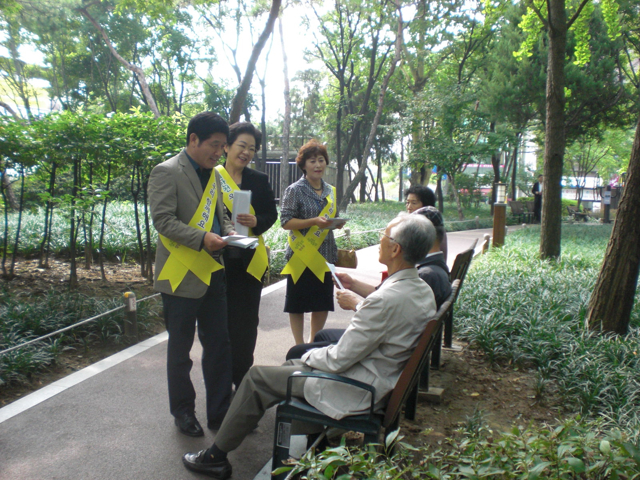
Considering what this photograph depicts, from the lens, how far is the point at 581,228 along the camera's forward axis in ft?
61.5

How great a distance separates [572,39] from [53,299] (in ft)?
60.2

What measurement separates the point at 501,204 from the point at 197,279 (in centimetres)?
993

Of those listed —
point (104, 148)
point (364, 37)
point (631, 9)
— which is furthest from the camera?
point (364, 37)

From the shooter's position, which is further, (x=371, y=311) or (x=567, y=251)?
(x=567, y=251)

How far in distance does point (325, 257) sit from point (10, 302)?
136 inches

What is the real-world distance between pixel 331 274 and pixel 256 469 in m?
1.80

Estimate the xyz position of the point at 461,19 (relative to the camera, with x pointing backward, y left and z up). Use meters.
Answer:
(-22.61, -6.26, 9.74)

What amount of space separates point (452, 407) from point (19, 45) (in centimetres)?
2299

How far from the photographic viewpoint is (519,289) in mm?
6469

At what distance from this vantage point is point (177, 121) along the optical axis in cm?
772

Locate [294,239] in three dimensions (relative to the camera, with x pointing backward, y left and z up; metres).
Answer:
(-4.36, 0.22, 0.01)

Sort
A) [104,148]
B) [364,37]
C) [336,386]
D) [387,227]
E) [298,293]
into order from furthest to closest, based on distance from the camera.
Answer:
1. [364,37]
2. [104,148]
3. [298,293]
4. [387,227]
5. [336,386]

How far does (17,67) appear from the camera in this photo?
2075 cm

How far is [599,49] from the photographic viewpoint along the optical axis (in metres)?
18.4

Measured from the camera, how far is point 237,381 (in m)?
3.73

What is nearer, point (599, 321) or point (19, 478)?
point (19, 478)

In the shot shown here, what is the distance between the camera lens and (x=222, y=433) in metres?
2.62

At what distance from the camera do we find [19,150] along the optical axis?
19.6ft

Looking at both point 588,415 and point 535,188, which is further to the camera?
point 535,188

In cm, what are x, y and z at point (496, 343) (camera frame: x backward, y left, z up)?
(-482, -166, -97)

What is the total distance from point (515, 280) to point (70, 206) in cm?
574

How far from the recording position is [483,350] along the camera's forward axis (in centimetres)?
486
